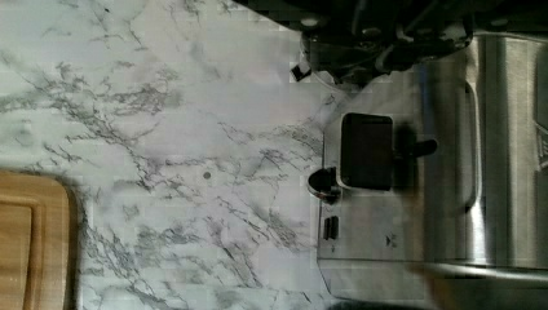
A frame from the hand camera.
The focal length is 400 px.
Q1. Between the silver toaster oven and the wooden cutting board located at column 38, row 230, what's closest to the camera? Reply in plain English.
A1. The silver toaster oven is in front.

